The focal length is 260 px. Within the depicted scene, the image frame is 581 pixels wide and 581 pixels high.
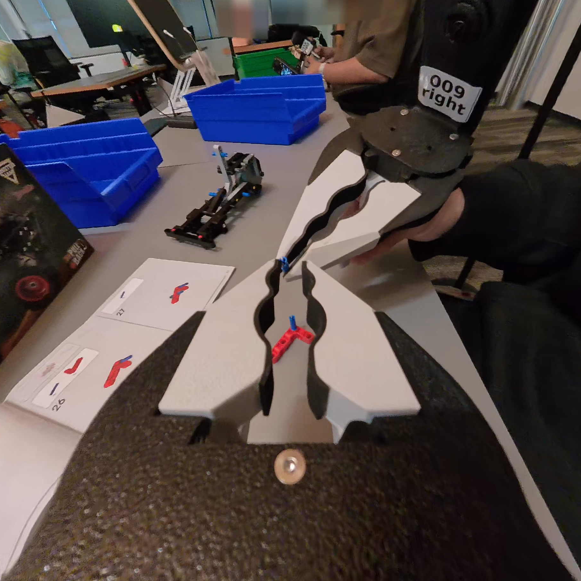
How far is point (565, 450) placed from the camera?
0.506ft

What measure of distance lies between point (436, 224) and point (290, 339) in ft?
0.538

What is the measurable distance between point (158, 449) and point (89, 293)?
325mm

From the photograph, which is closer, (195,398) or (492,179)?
(195,398)

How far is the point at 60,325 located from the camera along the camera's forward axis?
0.275 meters

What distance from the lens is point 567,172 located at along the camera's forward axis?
0.783ft

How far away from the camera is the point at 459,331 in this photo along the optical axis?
0.240 m

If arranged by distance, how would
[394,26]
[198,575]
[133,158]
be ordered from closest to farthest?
[198,575] < [133,158] < [394,26]

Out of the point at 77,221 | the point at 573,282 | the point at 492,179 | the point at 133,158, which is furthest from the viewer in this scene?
the point at 133,158

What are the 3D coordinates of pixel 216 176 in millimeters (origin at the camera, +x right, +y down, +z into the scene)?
(-147, -228, 512)

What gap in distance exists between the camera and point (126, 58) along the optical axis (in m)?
4.961

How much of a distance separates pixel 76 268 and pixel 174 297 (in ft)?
0.537

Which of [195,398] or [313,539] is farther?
[195,398]

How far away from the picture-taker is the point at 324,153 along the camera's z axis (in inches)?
7.32

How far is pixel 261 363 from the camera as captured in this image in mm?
76

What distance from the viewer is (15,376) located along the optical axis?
0.776 ft

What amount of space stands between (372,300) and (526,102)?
13.304 ft

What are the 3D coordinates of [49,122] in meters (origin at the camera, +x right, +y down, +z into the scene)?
(-2.288, -1.600, 2.453)

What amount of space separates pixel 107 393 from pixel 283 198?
33.7 centimetres

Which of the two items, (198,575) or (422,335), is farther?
(422,335)

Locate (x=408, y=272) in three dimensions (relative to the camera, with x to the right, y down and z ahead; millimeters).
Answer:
(124, -19, 270)

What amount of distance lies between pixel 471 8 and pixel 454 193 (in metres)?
0.133

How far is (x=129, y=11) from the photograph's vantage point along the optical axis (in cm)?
446.0
